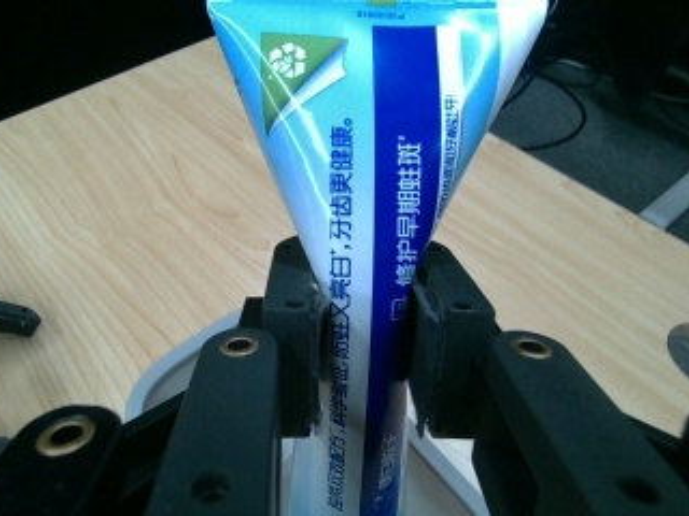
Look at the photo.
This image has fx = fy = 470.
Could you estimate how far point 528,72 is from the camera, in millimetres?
1669 mm
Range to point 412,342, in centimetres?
8.8 cm
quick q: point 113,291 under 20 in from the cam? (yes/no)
yes
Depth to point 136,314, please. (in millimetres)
301 mm
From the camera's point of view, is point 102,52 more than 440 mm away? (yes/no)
yes
